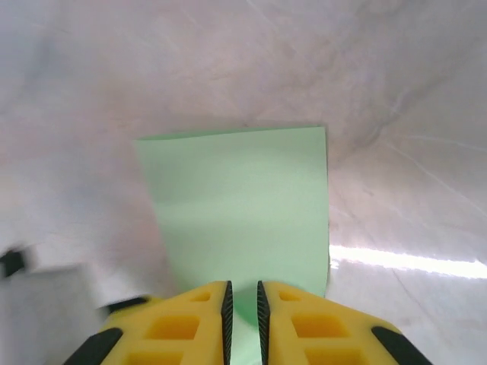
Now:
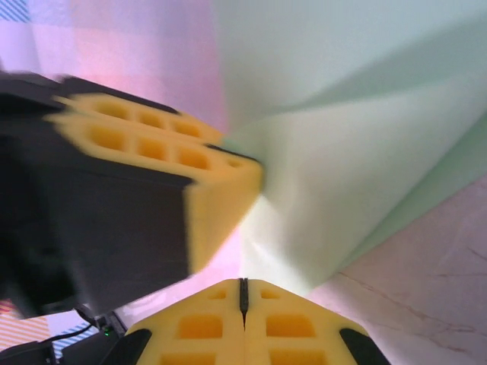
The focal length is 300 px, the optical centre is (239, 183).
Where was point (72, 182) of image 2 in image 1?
out of view
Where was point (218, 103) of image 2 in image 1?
[167, 273]
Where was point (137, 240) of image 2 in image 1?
out of view
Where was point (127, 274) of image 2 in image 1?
out of view
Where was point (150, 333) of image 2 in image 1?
on the gripper
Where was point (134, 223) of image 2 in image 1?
out of view
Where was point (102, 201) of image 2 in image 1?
out of view
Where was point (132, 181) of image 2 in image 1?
out of view
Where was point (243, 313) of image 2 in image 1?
on the gripper
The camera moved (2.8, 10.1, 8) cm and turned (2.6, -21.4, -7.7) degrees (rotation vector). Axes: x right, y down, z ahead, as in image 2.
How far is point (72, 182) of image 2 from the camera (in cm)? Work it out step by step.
In image 1: out of view, so can't triangulate
Estimated depth: about 6.4 cm
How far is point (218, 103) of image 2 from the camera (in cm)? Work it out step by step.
In image 1: (167, 273)
Lens distortion: small
Corrected for the turn = (167, 273) rotated by (-2.6, 21.4, 7.7) degrees = (268, 283)
Shift in y = 283 - 103 = 180 px
Pixels from centre = 283 - 183 = 100 px
Depth = (focal length * move down - pixels from centre * move ahead) / shift = (300 * 10.1 - 100 * 8) / 180 = (3030 - 800) / 180 = 2230 / 180 = 12.4 cm
